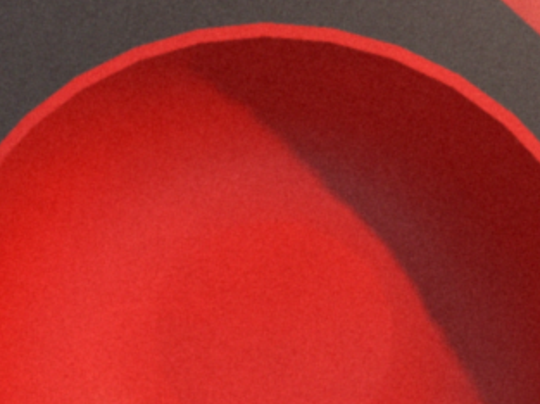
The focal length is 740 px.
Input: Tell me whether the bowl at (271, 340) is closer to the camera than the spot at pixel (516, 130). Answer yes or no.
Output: no
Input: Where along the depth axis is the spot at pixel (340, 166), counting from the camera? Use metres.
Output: 0.222 m
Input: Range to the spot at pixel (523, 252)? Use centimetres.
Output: 20.5 cm
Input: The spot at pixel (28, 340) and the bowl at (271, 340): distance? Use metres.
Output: 0.075 m
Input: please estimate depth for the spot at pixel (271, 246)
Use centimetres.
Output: 23.3 cm
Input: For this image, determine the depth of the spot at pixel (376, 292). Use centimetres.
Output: 23.3 cm
